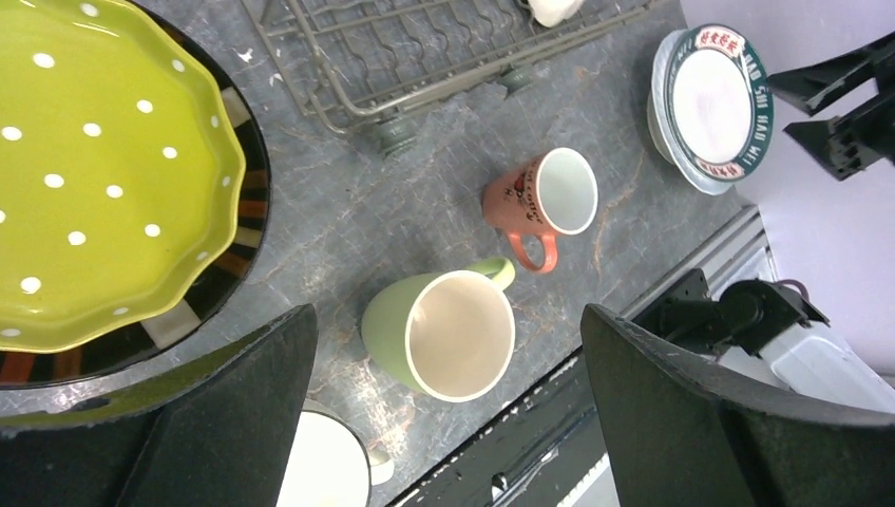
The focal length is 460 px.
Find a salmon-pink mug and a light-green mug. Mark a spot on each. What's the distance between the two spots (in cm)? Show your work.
Salmon-pink mug: at (538, 203), depth ≈ 34.5 cm
Light-green mug: at (436, 322), depth ≈ 36.3 cm
Difference in the image plane ≈ 12.1 cm
Depth difference = 36.3 - 34.5 = 1.8 cm
Straight-line distance = sqrt(difference in the image plane^2 + depth difference^2) = sqrt(12.1^2 + 1.8^2) = 12.2 cm
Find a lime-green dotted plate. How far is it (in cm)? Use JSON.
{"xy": [122, 163], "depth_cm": 25.7}
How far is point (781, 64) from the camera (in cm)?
61.2
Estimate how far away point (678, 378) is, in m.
0.085
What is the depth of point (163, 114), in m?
0.268
